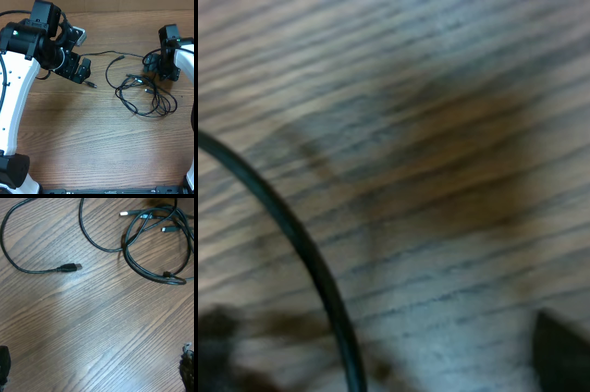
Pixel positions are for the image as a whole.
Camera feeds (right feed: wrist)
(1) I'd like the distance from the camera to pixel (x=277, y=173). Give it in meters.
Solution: 0.107
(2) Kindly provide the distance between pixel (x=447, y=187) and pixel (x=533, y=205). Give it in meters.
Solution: 0.025
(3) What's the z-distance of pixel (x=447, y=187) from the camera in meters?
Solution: 0.104
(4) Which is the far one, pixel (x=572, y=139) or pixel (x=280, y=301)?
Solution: pixel (x=280, y=301)
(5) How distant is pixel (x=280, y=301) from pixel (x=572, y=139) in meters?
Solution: 0.104
